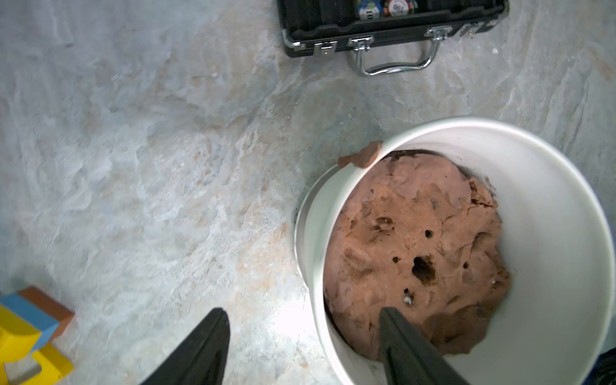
Question: Is the brown mound near (x=417, y=233) less than 8 centimeters from where the fingers end? Yes or no?
Answer: No

Question: Is the poker chip case near (x=382, y=33) less than 10 centimeters from where the fingers end? Yes or no?
Answer: No

